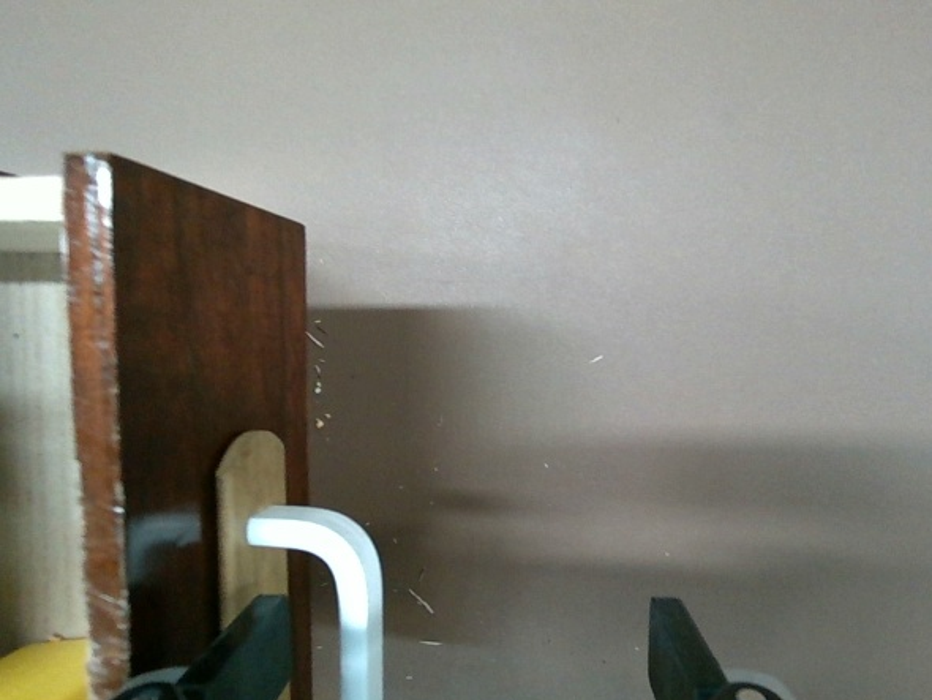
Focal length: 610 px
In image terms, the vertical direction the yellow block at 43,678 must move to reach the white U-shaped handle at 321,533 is up.
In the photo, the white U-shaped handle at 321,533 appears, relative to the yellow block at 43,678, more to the right.
